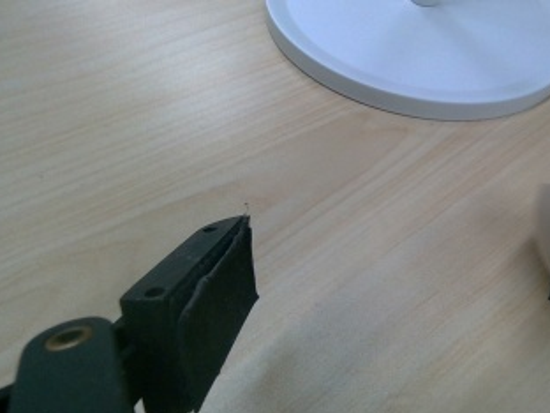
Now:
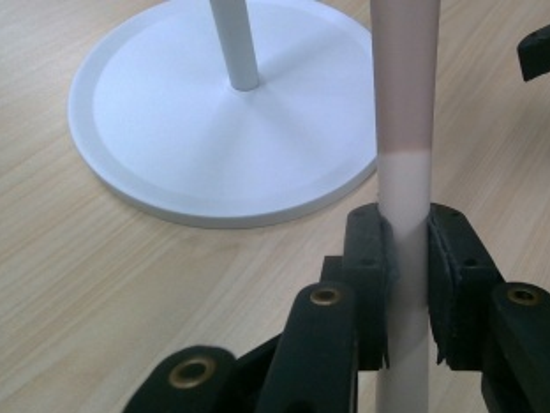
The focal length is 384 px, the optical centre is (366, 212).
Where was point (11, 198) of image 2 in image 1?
[205, 49]
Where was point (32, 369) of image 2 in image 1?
[208, 182]
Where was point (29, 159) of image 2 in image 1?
[223, 24]
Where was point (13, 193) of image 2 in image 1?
[207, 45]
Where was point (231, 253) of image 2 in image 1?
[400, 134]
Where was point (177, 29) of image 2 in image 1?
out of view
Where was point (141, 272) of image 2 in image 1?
[313, 129]
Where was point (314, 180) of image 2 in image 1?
[490, 88]
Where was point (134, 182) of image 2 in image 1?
[319, 52]
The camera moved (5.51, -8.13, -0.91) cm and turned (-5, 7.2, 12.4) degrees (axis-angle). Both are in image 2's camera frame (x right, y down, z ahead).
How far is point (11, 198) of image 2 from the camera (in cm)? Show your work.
In image 1: (205, 49)
Lens distortion: small
Without the rotation = (205, 49) rotated by (5, -7.2, -12.4) degrees = (97, 44)
Parallax in y = 44 − 198 = -154 px
Pixels from centre = 44 − 212 = -168 px
Depth = (focal length × move down − pixels from centre × move ahead) / parallax = (384 × (-8.13) − (-168) × (-0.91)) / (-154) = (-3121.92 − 152.88) / (-154) = -3274.8 / (-154) = 21.3 cm
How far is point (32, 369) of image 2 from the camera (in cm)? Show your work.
In image 1: (208, 182)
Lens distortion: small
Without the rotation = (208, 182) rotated by (5, -7.2, -12.4) degrees = (140, 188)
Parallax in y = 188 − 369 = -181 px
Pixels from centre = 188 − 212 = -24 px
Depth = (focal length × move down − pixels from centre × move ahead) / parallax = (384 × (-8.13) − (-24) × (-0.91)) / (-181) = (-3121.92 − 21.84) / (-181) = -3143.76 / (-181) = 17.4 cm
